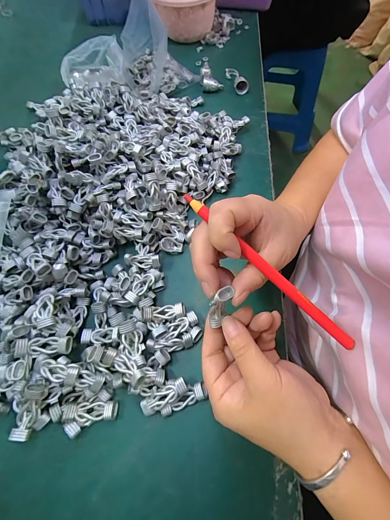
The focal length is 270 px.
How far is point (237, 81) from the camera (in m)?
0.479
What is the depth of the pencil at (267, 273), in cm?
20.4
